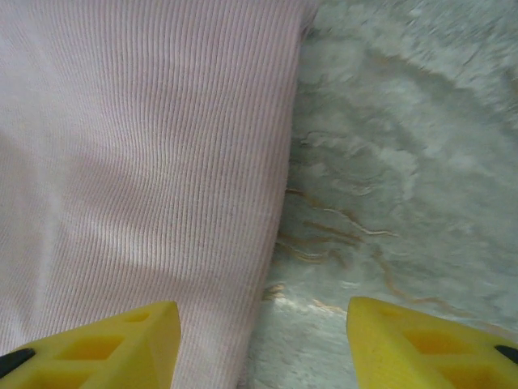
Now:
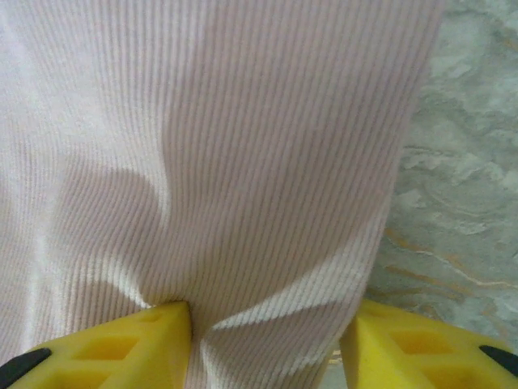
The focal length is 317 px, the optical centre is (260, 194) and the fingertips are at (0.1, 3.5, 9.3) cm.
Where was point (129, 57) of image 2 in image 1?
[118, 70]
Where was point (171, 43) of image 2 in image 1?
[143, 60]
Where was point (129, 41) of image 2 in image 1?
[118, 59]
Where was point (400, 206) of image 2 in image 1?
[311, 175]
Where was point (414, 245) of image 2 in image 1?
[322, 204]
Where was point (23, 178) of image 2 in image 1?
[45, 154]
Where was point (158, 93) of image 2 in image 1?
[136, 91]
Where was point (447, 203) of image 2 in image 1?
[343, 172]
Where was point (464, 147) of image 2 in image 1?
[352, 131]
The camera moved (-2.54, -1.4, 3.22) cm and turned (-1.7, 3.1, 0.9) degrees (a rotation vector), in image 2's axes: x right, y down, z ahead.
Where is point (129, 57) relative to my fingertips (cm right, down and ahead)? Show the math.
Same point in image 1: (118, 70)
Lens distortion: small
Corrected for the turn = (118, 70) rotated by (1.7, -3.1, -0.9) degrees = (93, 58)
Disparity in x = 93 - 129 = -36 px
Pixels from centre = 93 - 260 = -167 px
Depth = (focal length * move right - pixels from centre * move ahead) / disparity = (317 * (-2.54) - (-167) * 3.22) / (-36) = (-805.18 - (-537.74)) / (-36) = -267.44 / (-36) = 7.4 cm
Right of the camera = (x - centre x) * depth / focal length = (129 - 260) * 7.4 / 317 = -3.1 cm
Down from the camera = (y - centre y) * depth / focal length = (57 - 194) * 7.4 / 317 = -3.2 cm
Offset = (right, down, depth) - fingertips = (-3.1, -3.2, 7.4) - (0.1, 3.5, 9.3) = (-3.2, -6.7, -1.9) cm
Is that point where the fingertips would close? no
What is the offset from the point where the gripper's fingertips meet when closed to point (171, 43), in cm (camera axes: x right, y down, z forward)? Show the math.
Same point in image 1: (143, 60)
Lens distortion: small
Corrected for the turn = (143, 60) rotated by (1.7, -3.1, -0.9) degrees = (119, 48)
Disparity in x = 119 - 171 = -52 px
Pixels from centre = 119 - 260 = -141 px
Depth = (focal length * move right - pixels from centre * move ahead) / disparity = (317 * (-2.54) - (-141) * 3.22) / (-52) = (-805.18 - (-454.02)) / (-52) = -351.16 / (-52) = 6.8 cm
Right of the camera = (x - centre x) * depth / focal length = (171 - 260) * 6.8 / 317 = -1.9 cm
Down from the camera = (y - centre y) * depth / focal length = (43 - 194) * 6.8 / 317 = -3.2 cm
Offset = (right, down, depth) - fingertips = (-1.9, -3.2, 6.8) - (0.1, 3.5, 9.3) = (-2.0, -6.7, -2.5) cm
Is that point where the fingertips would close? no
